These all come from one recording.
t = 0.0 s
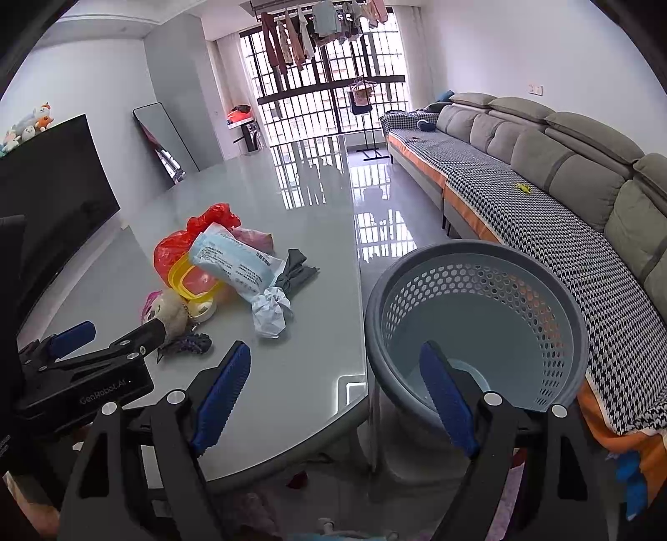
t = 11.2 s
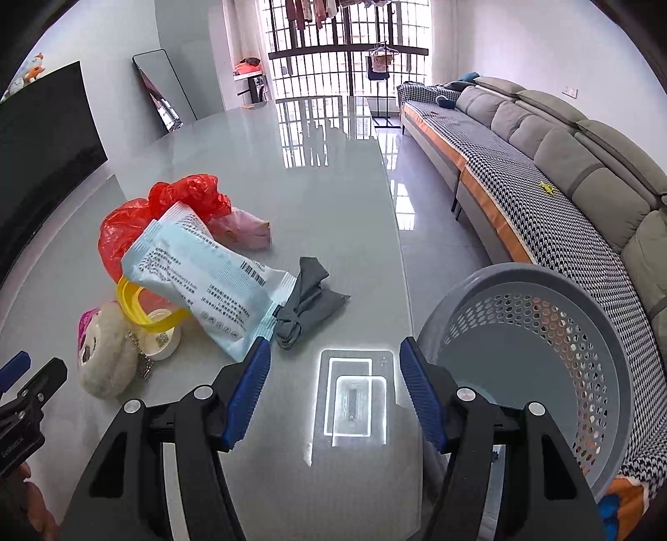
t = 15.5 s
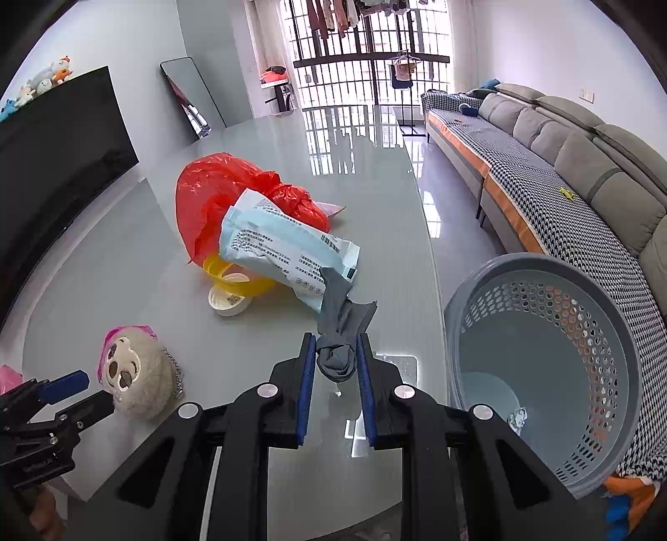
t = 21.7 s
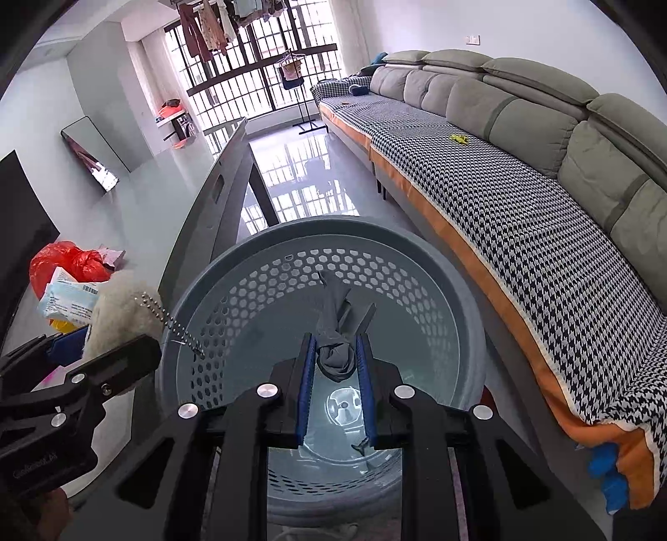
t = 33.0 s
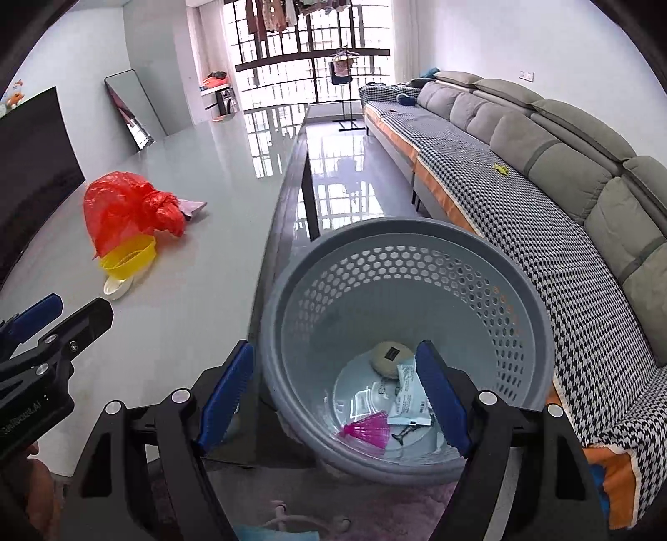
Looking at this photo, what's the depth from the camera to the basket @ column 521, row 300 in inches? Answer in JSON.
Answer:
{"estimate_in": 8.5}
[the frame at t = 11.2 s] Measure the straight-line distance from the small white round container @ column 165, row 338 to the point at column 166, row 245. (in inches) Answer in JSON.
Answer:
{"estimate_in": 2.7}
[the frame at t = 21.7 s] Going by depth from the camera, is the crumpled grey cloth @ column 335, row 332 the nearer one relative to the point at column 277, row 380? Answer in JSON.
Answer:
{"estimate": false}
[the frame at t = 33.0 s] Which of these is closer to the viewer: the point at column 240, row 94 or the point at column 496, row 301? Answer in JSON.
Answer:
{"estimate": "point at column 496, row 301"}
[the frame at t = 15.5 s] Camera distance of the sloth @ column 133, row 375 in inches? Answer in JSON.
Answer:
{"estimate_in": 4.9}
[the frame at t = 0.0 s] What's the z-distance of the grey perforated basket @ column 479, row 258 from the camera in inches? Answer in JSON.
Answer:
{"estimate_in": 12.6}
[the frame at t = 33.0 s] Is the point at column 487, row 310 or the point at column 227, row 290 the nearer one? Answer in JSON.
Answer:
{"estimate": "point at column 227, row 290"}
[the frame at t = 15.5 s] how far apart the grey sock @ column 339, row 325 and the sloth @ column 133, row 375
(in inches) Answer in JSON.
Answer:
{"estimate_in": 5.6}
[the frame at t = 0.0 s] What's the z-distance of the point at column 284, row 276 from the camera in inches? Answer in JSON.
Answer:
{"estimate_in": 10.6}
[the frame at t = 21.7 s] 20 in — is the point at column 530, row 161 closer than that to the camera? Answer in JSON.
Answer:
{"estimate": false}
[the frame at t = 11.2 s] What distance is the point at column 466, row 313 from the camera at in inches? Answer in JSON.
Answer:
{"estimate_in": 9.3}
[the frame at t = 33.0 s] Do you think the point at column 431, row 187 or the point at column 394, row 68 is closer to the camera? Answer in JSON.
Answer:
{"estimate": "point at column 431, row 187"}
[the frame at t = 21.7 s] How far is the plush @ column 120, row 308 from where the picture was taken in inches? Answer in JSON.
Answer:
{"estimate_in": 3.5}
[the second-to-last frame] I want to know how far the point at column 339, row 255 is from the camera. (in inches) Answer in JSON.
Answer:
{"estimate_in": 10.7}
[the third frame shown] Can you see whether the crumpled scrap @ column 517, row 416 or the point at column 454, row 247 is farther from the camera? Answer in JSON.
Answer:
{"estimate": "point at column 454, row 247"}
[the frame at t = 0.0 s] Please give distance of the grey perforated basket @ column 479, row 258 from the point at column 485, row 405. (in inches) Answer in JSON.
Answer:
{"estimate_in": 12.1}
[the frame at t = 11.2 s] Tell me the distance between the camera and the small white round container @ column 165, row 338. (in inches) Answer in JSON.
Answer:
{"estimate_in": 5.8}
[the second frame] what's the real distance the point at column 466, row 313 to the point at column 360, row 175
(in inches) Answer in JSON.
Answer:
{"estimate_in": 8.1}
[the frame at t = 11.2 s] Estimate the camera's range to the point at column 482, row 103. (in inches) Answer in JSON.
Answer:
{"estimate_in": 60.7}
